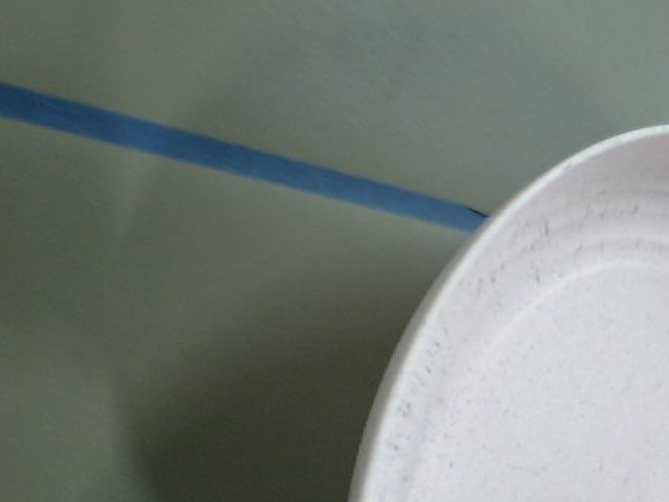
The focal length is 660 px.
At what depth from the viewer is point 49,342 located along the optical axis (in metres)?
0.188

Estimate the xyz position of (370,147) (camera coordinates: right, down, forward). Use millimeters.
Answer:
(13, -36, 232)

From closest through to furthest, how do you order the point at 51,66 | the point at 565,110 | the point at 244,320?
the point at 51,66 < the point at 244,320 < the point at 565,110

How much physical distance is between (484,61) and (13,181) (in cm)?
17.1

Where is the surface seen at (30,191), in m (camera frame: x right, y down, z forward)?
(-0.087, -0.017, 0.185)

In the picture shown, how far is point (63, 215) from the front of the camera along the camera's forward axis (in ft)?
0.621

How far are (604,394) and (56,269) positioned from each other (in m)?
0.170

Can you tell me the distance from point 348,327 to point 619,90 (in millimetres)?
157

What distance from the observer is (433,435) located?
0.182 metres

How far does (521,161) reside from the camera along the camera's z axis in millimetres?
262

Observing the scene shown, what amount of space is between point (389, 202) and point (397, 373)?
97 mm

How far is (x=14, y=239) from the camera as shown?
0.603 feet

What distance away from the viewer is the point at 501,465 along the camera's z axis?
0.192 metres

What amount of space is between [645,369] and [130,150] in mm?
177

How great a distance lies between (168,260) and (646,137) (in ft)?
0.463

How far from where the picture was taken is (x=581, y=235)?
20.0 centimetres

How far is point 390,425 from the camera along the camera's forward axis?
150 millimetres

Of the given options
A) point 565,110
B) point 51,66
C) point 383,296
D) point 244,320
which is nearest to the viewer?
point 51,66

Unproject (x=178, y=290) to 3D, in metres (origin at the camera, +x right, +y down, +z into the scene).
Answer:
(-0.048, 0.012, 0.204)

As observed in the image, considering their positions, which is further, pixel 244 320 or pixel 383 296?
pixel 383 296

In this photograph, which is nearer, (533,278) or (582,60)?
(533,278)

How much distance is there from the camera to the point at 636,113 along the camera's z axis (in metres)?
0.288
